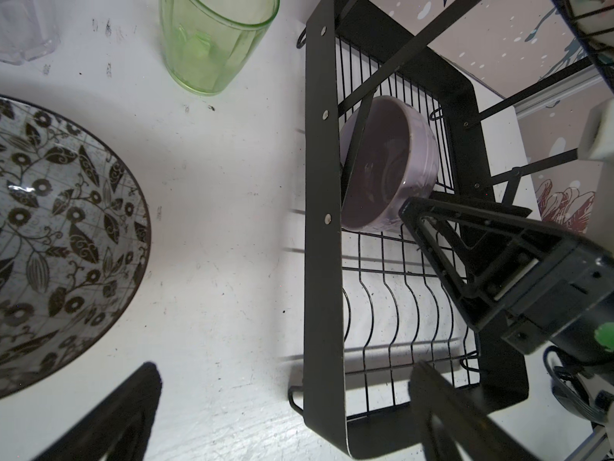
the depth at the patterned bowl seen at (15, 240)? Give it in centimetres. Answer: It's 12.4cm away.
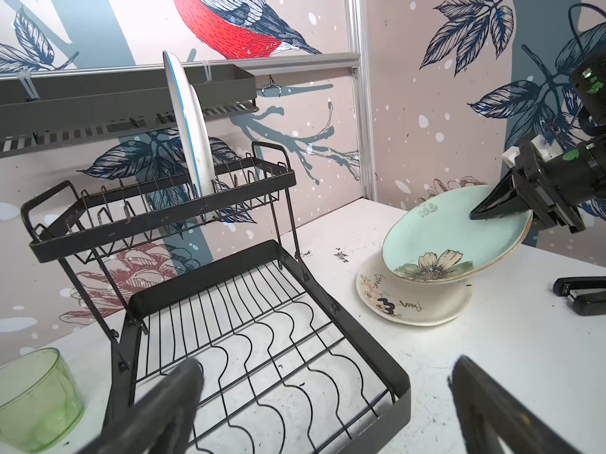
the depth at the point at (580, 177)? Give it in centimetres. Answer: It's 24.7cm away.
